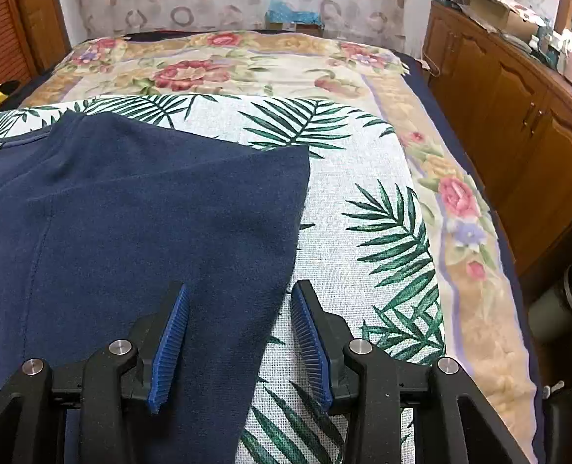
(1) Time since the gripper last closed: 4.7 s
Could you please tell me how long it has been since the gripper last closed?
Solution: 4.7 s
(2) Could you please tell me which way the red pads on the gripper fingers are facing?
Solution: The pads are blue, not red.
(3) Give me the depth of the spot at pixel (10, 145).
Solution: 177 mm
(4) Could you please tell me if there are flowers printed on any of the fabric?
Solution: Yes, there are.
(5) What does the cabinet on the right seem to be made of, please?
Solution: Wood
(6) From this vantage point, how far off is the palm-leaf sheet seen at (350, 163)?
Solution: 185 mm
